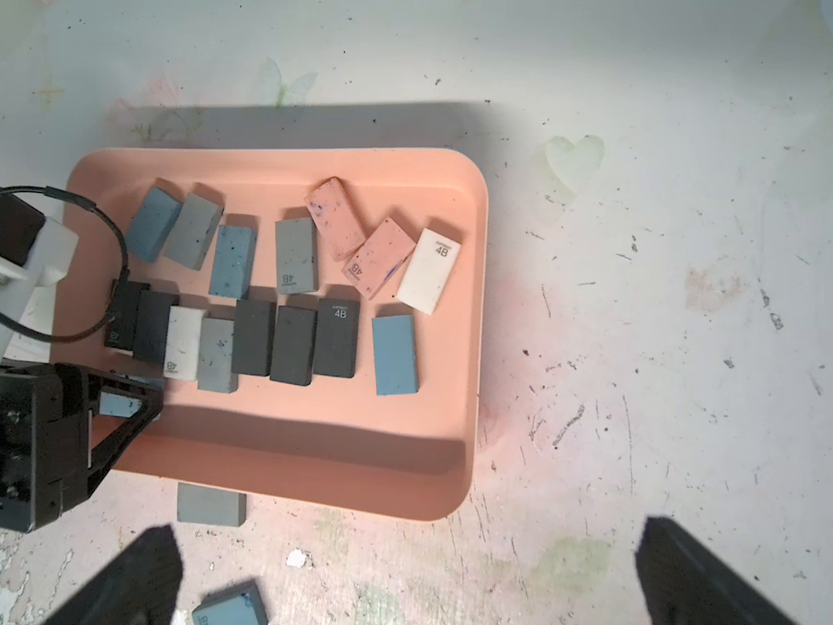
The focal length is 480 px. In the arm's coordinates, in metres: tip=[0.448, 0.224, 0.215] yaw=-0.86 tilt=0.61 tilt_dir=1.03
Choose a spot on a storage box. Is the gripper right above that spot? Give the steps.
Storage box: pixel (314, 447)
Where the gripper would land: (466, 397)
Gap right in the image ≈ -0.097 m
Gap up in the image ≈ -0.035 m
Image right, in the arm's axes = (cos(yaw), sin(yaw)) = (cos(-0.86), sin(-0.86)) = (0.652, -0.758)
Image up, in the arm's axes = (-sin(yaw), cos(yaw)) = (0.758, 0.652)
Move = gap right × image right + gap up × image up = -0.097 × (0.652, -0.758) + (-0.035) × (0.758, 0.652) = (-0.090, 0.051) m
New position = tip + move = (0.448, 0.224) + (-0.090, 0.051) = (0.358, 0.275) m
Distance to move = √((-0.090)² + 0.051²) = 0.103 m
Lined up (within 0.02 m)? 0.103 ≥ 0.02, so no
